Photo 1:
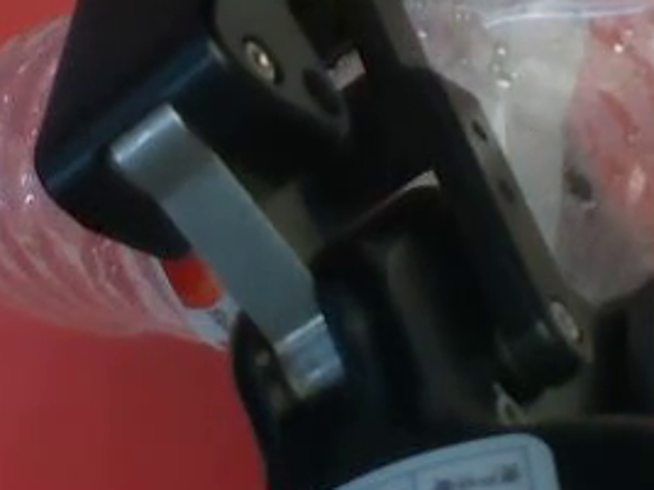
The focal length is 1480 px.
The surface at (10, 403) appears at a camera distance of 18.7 inches.
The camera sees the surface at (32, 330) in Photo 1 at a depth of 18.6 inches.
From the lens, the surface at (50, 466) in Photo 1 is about 18.7 inches away.
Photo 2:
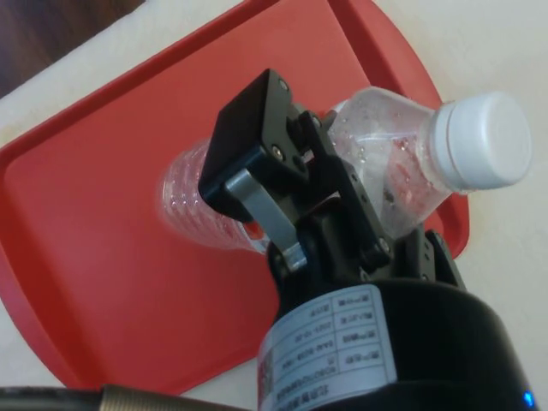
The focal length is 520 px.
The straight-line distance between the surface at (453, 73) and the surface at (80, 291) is 14.4 inches.
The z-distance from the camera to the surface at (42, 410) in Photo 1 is 18.7 inches.
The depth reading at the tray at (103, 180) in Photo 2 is 17.8 inches.
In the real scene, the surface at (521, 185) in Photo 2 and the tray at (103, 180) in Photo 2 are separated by 13.6 inches, point to point.
